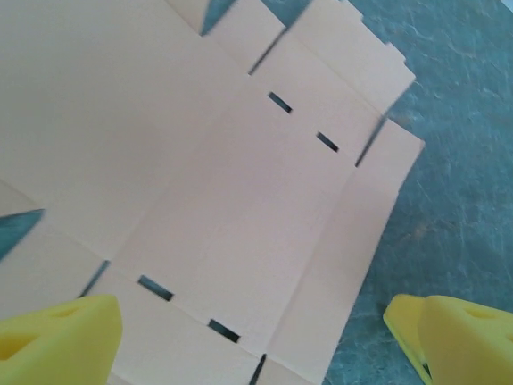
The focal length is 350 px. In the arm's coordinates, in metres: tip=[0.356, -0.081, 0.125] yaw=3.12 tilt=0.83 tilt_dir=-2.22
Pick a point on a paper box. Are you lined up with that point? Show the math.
Paper box: at (207, 163)
Spot straight below the gripper: (157, 281)
Gap right in the image ≈ 0.028 m
Gap up in the image ≈ 0.069 m
Image right, in the arm's axes = (cos(yaw), sin(yaw)) = (cos(3.12), sin(3.12)) = (-1.000, 0.022)
Image up, in the arm's axes = (-sin(yaw), cos(yaw)) = (-0.022, -1.000)
Move = gap right × image right + gap up × image up = 0.028 × (-1.000, 0.022) + 0.069 × (-0.022, -1.000) = (-0.030, -0.068) m
Target = tip + move = (0.356, -0.081) + (-0.030, -0.068) = (0.326, -0.149) m
Length of the move = √((-0.030)² + (-0.068)²) = 0.074 m
Lined up (within 0.02 m)? 0.074 ≥ 0.02, so no
